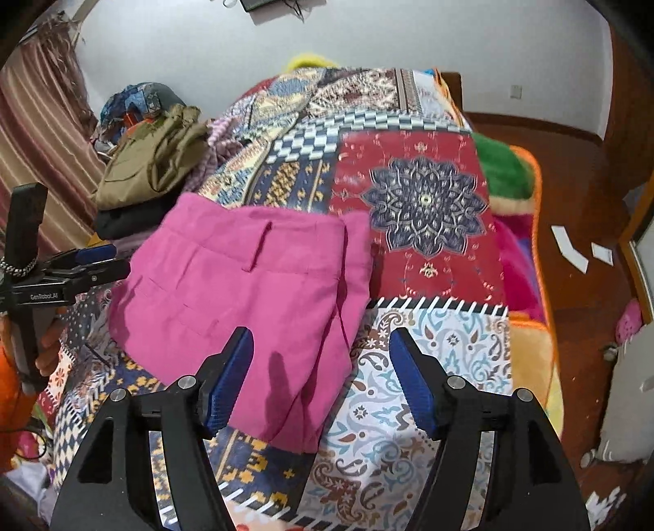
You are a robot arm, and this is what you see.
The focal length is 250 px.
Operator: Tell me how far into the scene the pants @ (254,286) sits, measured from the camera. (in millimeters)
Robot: 175 mm.
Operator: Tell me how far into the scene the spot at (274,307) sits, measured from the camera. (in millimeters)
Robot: 161 mm.
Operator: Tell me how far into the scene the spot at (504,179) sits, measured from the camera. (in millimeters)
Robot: 206 mm.
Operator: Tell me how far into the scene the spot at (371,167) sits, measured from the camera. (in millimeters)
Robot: 247 mm.
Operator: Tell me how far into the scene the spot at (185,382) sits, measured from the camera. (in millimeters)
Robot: 71 mm.
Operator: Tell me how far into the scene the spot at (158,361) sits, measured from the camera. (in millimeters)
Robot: 152 mm.
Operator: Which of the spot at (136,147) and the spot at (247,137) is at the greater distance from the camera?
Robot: The spot at (247,137).
